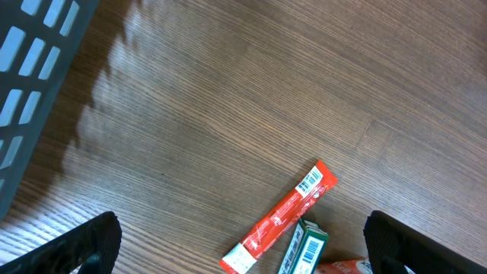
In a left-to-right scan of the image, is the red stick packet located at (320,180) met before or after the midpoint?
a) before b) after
b) after
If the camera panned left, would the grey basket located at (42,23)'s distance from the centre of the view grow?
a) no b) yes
a) no
